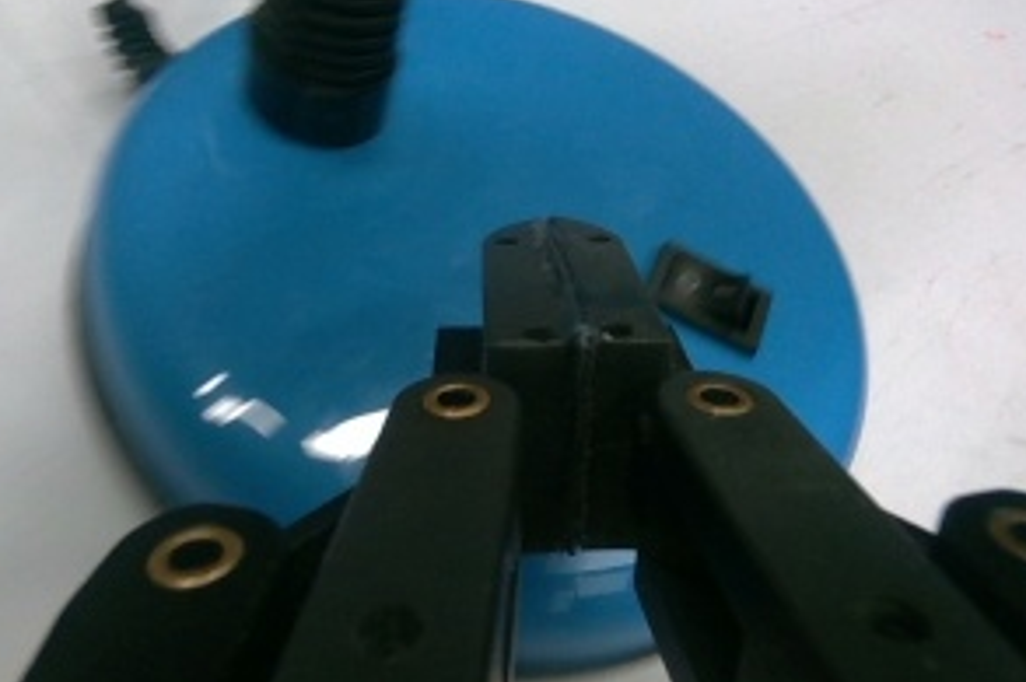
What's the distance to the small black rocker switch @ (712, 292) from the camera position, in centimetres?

13.0 cm

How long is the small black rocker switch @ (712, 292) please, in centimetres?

2.1 cm

